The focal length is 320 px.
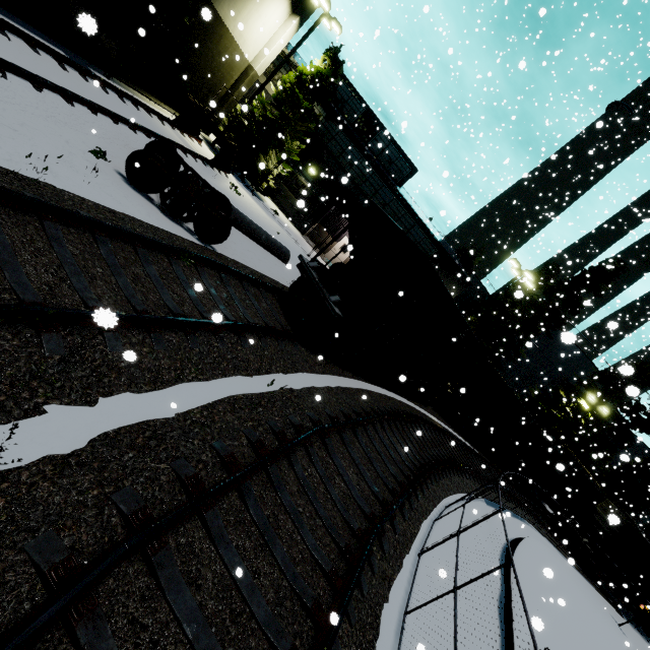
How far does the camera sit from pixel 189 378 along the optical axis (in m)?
5.20

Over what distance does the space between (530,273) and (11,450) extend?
23.8 meters

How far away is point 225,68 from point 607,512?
41.0 m

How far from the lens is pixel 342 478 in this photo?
6641 mm

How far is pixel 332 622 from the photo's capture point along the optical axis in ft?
12.2

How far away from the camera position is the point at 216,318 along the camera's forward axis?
452 centimetres

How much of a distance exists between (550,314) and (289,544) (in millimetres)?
35906

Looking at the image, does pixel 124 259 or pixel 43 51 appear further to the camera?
pixel 43 51

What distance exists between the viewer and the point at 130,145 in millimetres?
9820

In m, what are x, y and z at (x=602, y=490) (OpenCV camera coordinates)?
(23.50, 13.96, 27.50)

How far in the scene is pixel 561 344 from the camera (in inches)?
1400

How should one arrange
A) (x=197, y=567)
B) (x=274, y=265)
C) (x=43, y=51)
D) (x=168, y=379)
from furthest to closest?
(x=274, y=265), (x=43, y=51), (x=168, y=379), (x=197, y=567)

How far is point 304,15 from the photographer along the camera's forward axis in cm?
1950

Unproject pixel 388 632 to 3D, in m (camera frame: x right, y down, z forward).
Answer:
(0.97, 4.71, 4.98)

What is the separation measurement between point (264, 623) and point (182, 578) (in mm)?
1090

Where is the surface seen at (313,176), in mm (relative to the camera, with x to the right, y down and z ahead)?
(-899, -11452, 25016)

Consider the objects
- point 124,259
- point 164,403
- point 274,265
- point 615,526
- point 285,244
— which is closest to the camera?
point 164,403

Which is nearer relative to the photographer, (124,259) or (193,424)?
(193,424)

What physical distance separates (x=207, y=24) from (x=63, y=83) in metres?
10.4

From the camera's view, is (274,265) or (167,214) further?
(274,265)

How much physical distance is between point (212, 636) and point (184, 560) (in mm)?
694

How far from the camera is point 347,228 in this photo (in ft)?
35.4

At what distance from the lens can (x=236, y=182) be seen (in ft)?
62.4
